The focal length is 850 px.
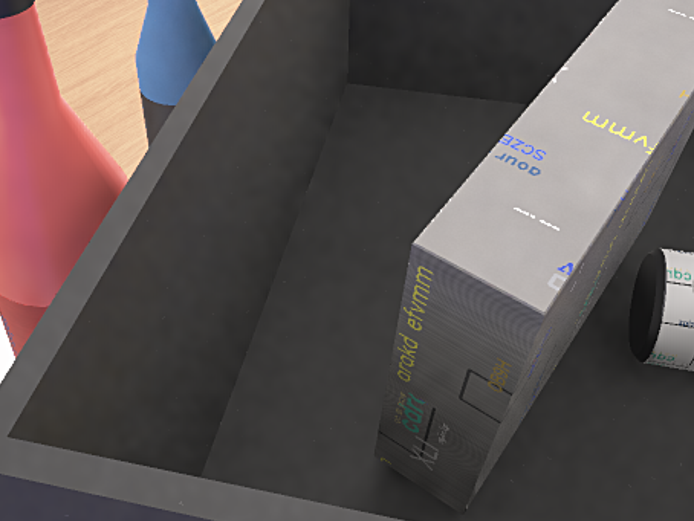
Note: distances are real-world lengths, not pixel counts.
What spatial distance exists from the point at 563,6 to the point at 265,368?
0.410 meters

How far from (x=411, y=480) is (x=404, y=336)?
130mm

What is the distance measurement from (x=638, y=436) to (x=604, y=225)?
21.9cm

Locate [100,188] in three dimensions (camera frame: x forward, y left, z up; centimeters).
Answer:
(37.3, 11.1, 3.2)

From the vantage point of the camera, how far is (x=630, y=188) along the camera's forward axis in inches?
14.83

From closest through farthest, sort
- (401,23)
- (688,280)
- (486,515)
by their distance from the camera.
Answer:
(486,515), (688,280), (401,23)

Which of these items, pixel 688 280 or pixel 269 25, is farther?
pixel 688 280

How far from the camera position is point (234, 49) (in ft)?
1.403

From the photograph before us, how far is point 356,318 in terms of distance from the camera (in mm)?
590

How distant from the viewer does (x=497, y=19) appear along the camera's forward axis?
744 millimetres

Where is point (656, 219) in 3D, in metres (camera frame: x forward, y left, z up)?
(0.678, -0.242, 0.033)

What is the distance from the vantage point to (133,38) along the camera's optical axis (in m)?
2.736

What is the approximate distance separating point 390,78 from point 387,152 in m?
0.105

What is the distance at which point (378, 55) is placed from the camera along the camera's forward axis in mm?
790

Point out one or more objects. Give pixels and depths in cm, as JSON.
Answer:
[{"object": "box", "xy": [549, 225], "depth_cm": 35.6}]

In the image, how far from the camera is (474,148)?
74.1cm

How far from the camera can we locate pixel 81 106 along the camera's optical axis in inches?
95.95
